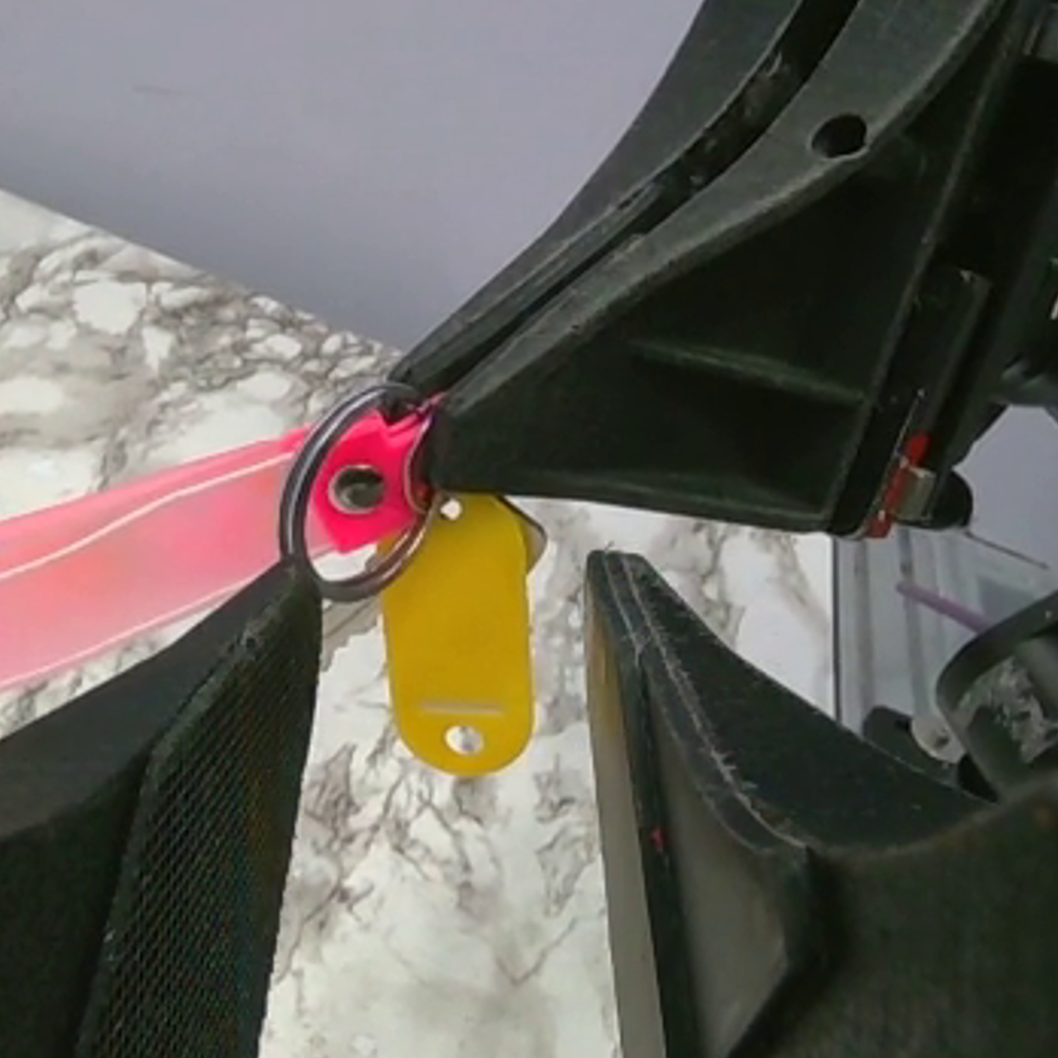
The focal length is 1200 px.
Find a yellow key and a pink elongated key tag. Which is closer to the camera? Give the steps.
Yellow key: pixel (454, 612), depth: about 17.7 cm
Pink elongated key tag: pixel (16, 600), depth: about 15.5 cm
Depths: 15.5 < 17.7
Answer: pink elongated key tag
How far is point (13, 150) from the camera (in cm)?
76.1
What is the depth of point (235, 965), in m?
0.10
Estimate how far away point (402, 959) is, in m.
0.41
